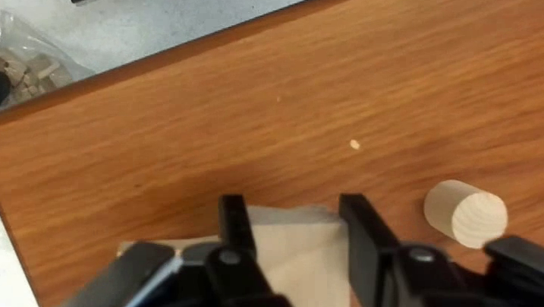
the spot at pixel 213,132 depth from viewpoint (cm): 30
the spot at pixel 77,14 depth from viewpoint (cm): 95
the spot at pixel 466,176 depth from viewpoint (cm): 33
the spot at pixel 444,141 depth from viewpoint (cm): 32
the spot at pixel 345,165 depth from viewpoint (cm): 31
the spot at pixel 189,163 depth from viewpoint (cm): 30
